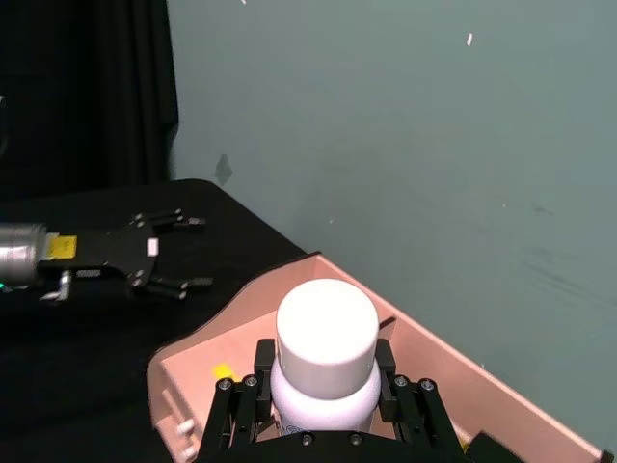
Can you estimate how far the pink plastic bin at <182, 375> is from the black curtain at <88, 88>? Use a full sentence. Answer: The distance from the black curtain at <88, 88> to the pink plastic bin at <182, 375> is 81.9 centimeters.
